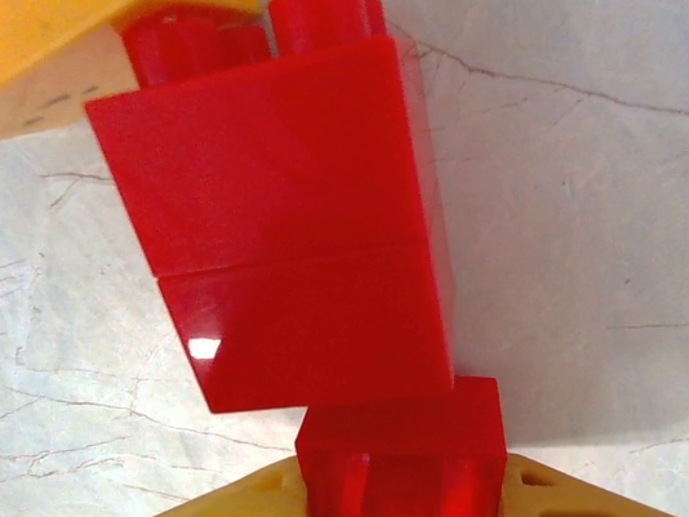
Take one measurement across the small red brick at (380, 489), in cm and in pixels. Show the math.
True size: about 3.0 cm
Edge pixels: (307, 489), (501, 489)
Size in pixels = 501 - 307 = 194 px
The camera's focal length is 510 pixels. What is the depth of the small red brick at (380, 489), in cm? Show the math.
Distance = focal length * true size / size in pixels = 510 * 3.0 / 194 = 7.9 cm
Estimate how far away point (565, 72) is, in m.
0.071
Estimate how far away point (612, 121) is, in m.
0.073
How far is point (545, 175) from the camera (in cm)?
7.8
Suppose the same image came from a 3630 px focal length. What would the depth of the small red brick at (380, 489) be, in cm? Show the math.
Distance = focal length * true size / size in pixels = 3630 * 3.0 / 194 = 56.1 cm
